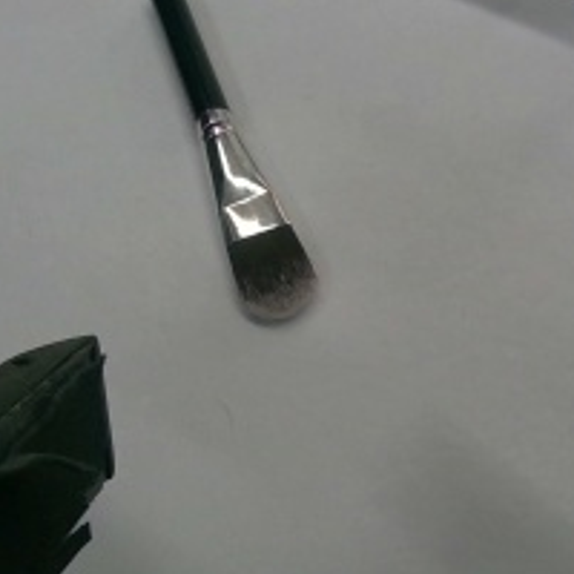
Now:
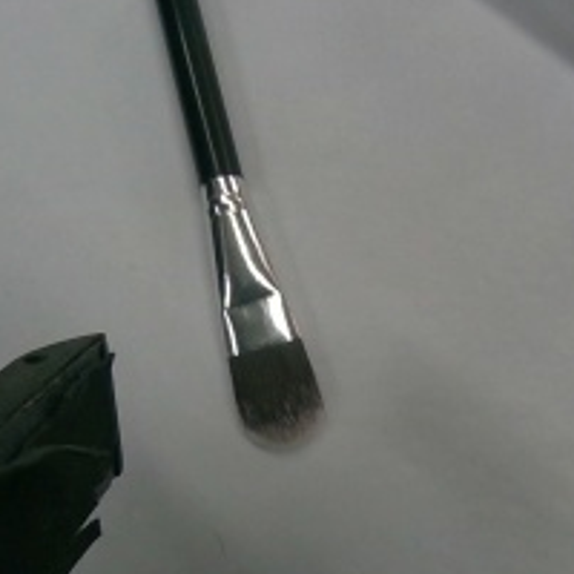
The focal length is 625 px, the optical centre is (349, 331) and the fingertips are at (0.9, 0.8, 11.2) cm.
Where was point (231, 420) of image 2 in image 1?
[231, 299]
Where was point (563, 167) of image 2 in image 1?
[506, 83]
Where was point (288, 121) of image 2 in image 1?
[266, 73]
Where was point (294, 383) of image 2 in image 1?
[287, 258]
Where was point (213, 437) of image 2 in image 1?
[215, 321]
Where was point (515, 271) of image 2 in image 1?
[476, 160]
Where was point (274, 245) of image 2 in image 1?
[261, 158]
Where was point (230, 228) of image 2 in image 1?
[223, 145]
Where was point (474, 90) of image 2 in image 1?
[422, 40]
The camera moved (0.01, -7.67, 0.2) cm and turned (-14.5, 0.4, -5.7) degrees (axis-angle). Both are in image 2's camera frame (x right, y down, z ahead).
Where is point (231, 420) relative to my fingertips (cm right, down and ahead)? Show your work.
Same point in image 1: (231, 299)
Lens distortion: small
Without the rotation = (231, 299) rotated by (14.5, -0.4, 5.7) degrees = (233, 122)
Disparity in y = 122 - 420 = -298 px
Pixels from centre = 122 - 331 = -209 px
Depth = (focal length * move down - pixels from centre * move ahead) / disparity = (625 * (-7.67) - (-209) * 0.2) / (-298) = (-4793.75 - (-41.8)) / (-298) = -4751.95 / (-298) = 15.9 cm
Right of the camera = (x - centre x) * depth / focal length = (231 - 349) * 15.9 / 625 = -3.0 cm
Down from the camera = (y - centre y) * depth / focal length = (420 - 331) * 15.9 / 625 = 2.3 cm
From the fingertips = (right, down, depth) - fingertips = (-3.0, 2.3, 15.9) - (0.9, 0.8, 11.2) = (-3.9, 1.5, 4.7) cm
Between the fingers? no
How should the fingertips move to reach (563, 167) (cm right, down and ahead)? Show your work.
Same point in image 1: (506, 83)
Lens distortion: small
Without the rotation = (506, 83) rotated by (14.5, -0.4, 5.7) degrees = (560, -104)
Disparity in y = -104 - 167 = -271 px
Pixels from centre = -104 - 331 = -435 px
Depth = (focal length * move down - pixels from centre * move ahead) / disparity = (625 * (-7.67) - (-435) * 0.2) / (-271) = (-4793.75 - (-87)) / (-271) = -4706.75 / (-271) = 17.4 cm
Right of the camera = (x - centre x) * depth / focal length = (563 - 349) * 17.4 / 625 = 6.0 cm
Down from the camera = (y - centre y) * depth / focal length = (167 - 331) * 17.4 / 625 = -4.6 cm
From the fingertips = (right, down, depth) - fingertips = (6.0, -4.6, 17.4) - (0.9, 0.8, 11.2) = (5.1, -5.4, 6.2) cm
Between the fingers? no
